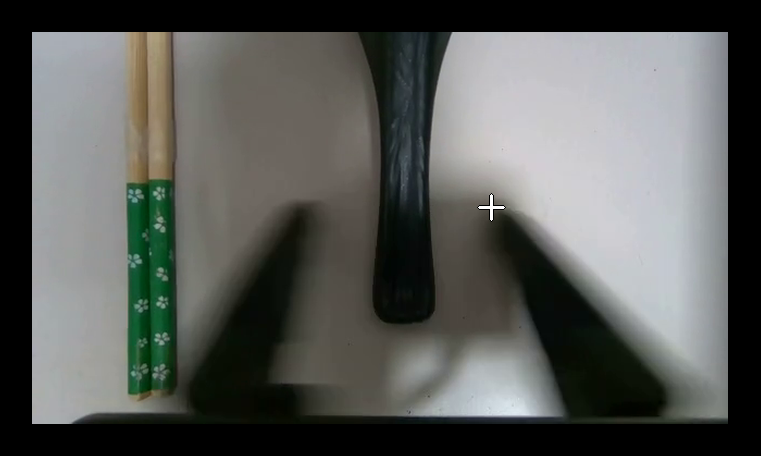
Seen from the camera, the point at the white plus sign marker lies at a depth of thirteen centimetres.
